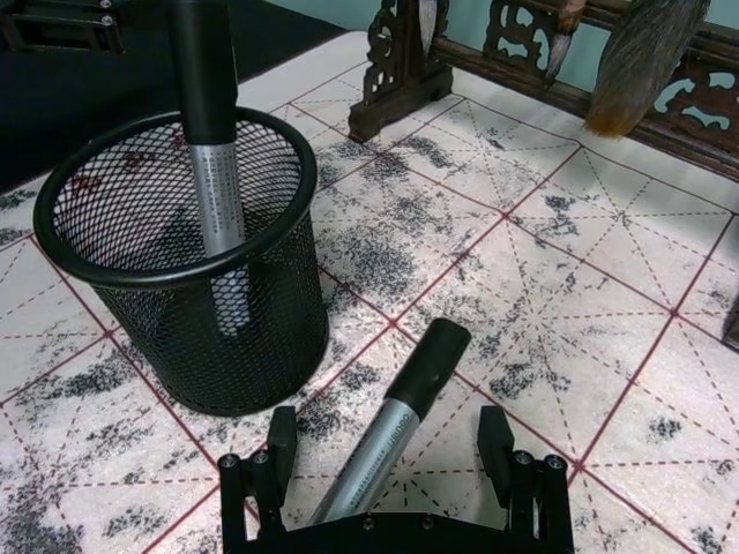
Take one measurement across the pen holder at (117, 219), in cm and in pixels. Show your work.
Physical span ~ 12.0 cm
Opposite edges: (169, 115), (191, 408)
Span in the image = sqrt((191 - 169)**2 + (408 - 115)**2) = 294 px
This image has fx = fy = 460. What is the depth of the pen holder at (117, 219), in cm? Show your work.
Distance from the camera = focal length * physical span / span in the image = 460 * 12.0 / 294 = 18.8 cm
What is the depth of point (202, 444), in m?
0.186
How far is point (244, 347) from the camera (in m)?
0.163
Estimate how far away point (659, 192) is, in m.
0.287
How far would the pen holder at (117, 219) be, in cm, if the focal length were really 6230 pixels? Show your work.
Distance from the camera = focal length * physical span / span in the image = 6230 * 12.0 / 294 = 254.3 cm
